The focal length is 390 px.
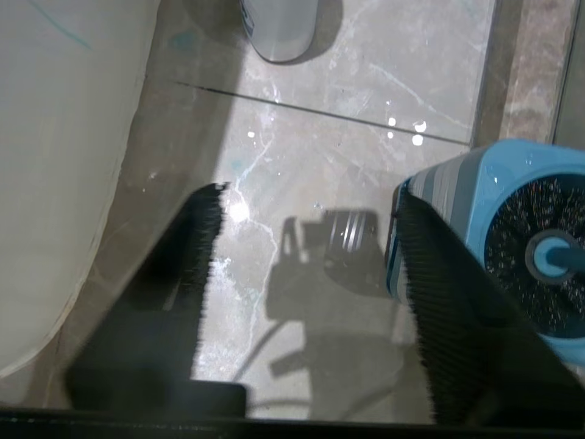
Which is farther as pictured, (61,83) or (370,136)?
(370,136)

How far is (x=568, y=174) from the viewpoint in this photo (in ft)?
0.631

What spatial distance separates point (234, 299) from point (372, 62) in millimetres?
240

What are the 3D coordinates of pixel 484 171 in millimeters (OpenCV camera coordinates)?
(92, -23, 194)

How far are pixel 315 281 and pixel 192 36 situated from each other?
242 millimetres

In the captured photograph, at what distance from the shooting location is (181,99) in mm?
342

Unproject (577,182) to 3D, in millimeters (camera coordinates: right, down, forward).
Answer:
(136, -18, 194)

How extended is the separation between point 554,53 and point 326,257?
24.4cm

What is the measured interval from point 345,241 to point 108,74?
0.235 metres

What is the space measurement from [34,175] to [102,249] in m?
0.109

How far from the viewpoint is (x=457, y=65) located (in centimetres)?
35.5

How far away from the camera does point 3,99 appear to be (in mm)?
209

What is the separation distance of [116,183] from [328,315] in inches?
8.77

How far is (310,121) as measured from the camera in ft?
1.135

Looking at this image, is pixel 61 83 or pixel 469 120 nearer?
pixel 61 83

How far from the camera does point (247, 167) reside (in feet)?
1.130

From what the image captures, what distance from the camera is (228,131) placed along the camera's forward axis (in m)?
0.344

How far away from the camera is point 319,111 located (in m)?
0.346

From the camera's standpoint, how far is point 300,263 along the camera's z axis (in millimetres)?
349

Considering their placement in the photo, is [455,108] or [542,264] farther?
[455,108]

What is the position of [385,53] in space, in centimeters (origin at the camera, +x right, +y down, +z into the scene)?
(8.1, -14.5, 34.9)
